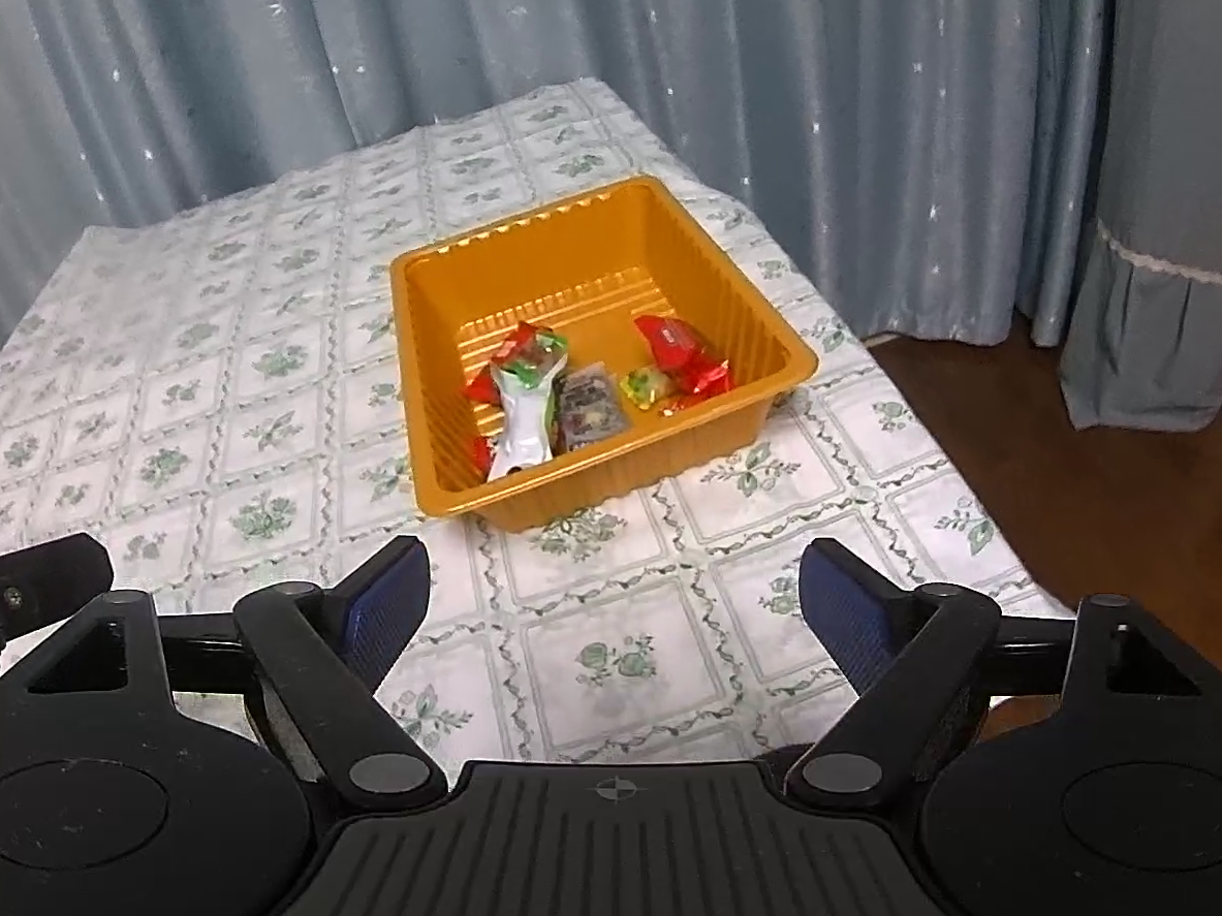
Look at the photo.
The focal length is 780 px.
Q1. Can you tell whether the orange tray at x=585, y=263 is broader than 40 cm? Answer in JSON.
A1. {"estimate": false}

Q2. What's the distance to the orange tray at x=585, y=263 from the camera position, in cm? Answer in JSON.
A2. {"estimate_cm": 60.0}

